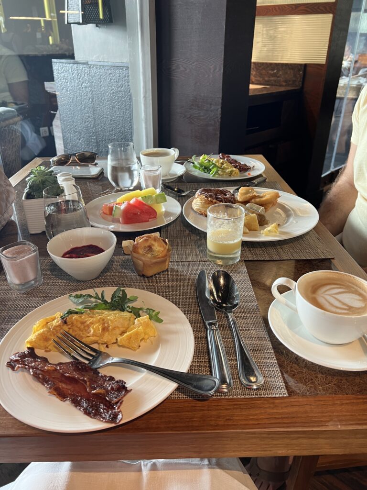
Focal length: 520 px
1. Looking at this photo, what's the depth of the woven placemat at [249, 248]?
Maybe 98.7 cm.
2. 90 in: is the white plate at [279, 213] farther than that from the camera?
No.
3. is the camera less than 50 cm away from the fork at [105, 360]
No.
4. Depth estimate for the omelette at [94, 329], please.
The depth is 71.6 cm.
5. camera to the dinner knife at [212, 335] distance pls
The dinner knife at [212, 335] sits about 72.4 cm away.
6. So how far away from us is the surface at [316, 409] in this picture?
The surface at [316, 409] sits about 63.1 cm away.
